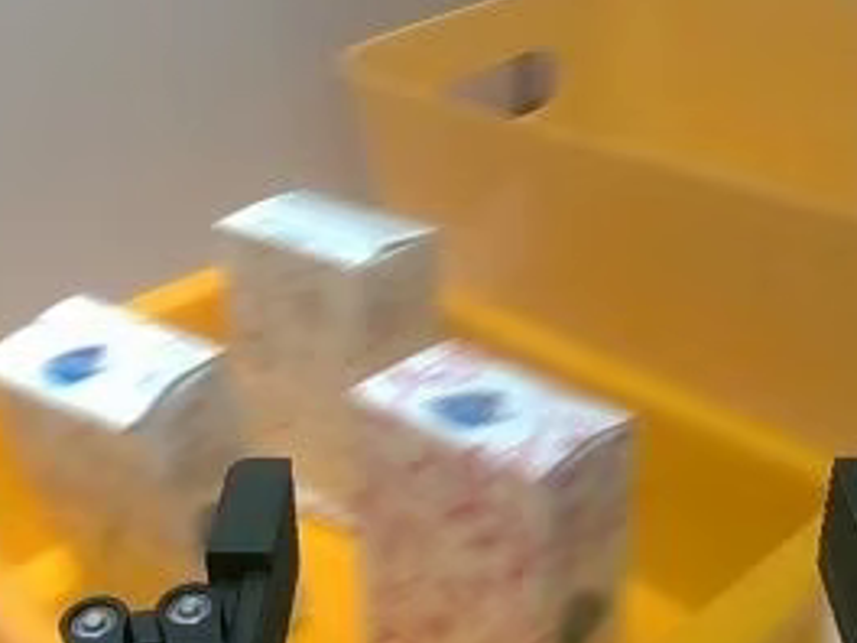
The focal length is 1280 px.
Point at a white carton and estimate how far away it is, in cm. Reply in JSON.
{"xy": [498, 472], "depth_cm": 28.3}
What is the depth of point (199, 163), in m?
0.51
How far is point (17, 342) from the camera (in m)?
0.34
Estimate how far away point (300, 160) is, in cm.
54.1
